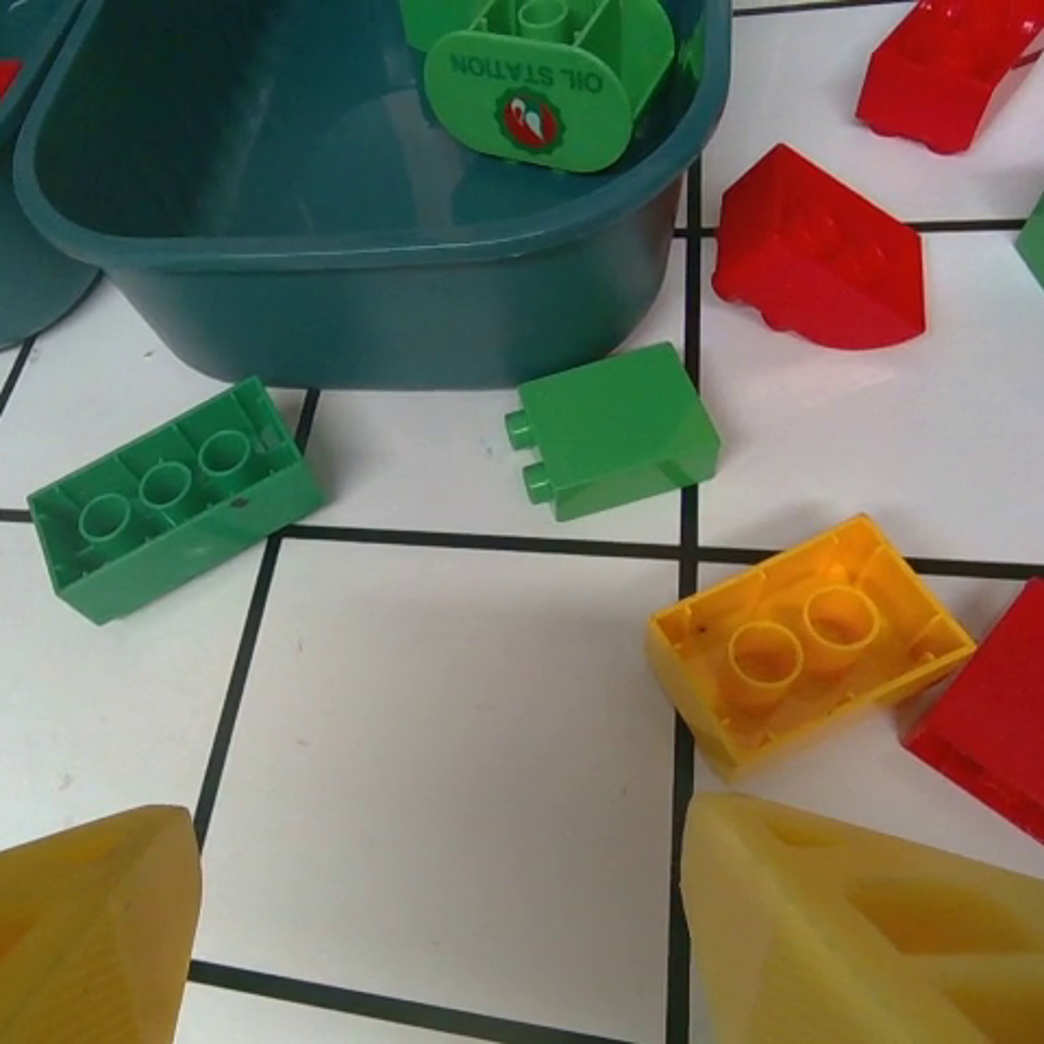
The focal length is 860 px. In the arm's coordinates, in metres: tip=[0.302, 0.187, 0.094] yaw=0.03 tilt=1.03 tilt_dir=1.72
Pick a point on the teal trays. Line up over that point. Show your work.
Teal trays: at (353, 240)
Spot straight below the gripper: (519, 938)
Gap right in the picture ≈ -0.016 m
Gap up in the picture ≈ 0.118 m
Picture right, in the arm's axes = (cos(yaw), sin(yaw)) = (cos(0.03), sin(0.03)) = (1.000, 0.030)
Picture up, in the arm's axes = (-sin(yaw), cos(yaw)) = (-0.030, 1.000)
Move = gap right × picture right + gap up × picture up = -0.016 × (1.000, 0.030) + 0.118 × (-0.030, 1.000) = (-0.020, 0.118) m
Target = tip + move = (0.302, 0.187) + (-0.020, 0.118) = (0.282, 0.305) m
Length of the move = √((-0.020)² + 0.118²) = 0.120 m
Lined up already (within 0.02 m)? 0.120 ≥ 0.02, so no
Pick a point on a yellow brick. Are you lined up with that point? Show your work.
Yellow brick: at (810, 640)
Spot straight below the gripper: (519, 938)
Gap right in the picture ≈ 0.059 m
Gap up in the picture ≈ 0.045 m
Picture right, in the arm's axes = (cos(yaw), sin(yaw)) = (cos(0.03), sin(0.03)) = (1.000, 0.030)
Picture up, in the arm's axes = (-sin(yaw), cos(yaw)) = (-0.030, 1.000)
Move = gap right × picture right + gap up × picture up = 0.059 × (1.000, 0.030) + 0.045 × (-0.030, 1.000) = (0.058, 0.047) m
Target = tip + move = (0.302, 0.187) + (0.058, 0.047) = (0.360, 0.234) m
Length of the move = √(0.058² + 0.047²) = 0.075 m
Lined up (within 0.02 m)? 0.075 ≥ 0.02, so no
